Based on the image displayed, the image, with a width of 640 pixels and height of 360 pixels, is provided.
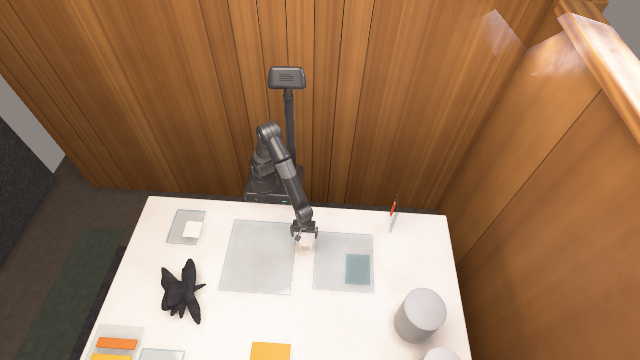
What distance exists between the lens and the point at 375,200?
3002mm

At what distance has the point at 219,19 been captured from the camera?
5.913ft

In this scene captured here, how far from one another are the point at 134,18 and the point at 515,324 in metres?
2.460

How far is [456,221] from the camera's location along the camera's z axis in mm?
2643

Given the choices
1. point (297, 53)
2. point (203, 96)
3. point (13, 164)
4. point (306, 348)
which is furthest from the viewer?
point (13, 164)

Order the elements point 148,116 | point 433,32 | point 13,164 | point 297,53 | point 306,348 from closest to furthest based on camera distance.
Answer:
point 306,348, point 433,32, point 297,53, point 148,116, point 13,164

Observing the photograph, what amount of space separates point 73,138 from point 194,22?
1.477m

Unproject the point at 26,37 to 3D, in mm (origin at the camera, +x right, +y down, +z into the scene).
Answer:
(-1601, -777, 1952)

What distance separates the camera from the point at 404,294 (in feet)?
6.041

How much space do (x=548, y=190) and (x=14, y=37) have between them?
2.831m

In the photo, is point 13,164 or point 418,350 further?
point 13,164

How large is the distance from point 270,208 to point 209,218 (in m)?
0.355

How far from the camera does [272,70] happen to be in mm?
1606

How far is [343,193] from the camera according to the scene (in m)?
2.949

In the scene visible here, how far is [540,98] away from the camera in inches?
66.55

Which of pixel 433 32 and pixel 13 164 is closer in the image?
pixel 433 32

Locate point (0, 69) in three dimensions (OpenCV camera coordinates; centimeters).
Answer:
(-190.9, -66.0, 213.7)

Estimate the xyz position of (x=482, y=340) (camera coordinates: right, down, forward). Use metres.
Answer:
(0.960, 0.948, 2.113)

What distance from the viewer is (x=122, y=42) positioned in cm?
194.1

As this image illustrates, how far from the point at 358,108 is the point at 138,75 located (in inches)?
52.16

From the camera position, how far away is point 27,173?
2.817 metres

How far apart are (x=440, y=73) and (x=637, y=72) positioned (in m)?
0.901

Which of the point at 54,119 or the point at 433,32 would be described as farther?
the point at 54,119
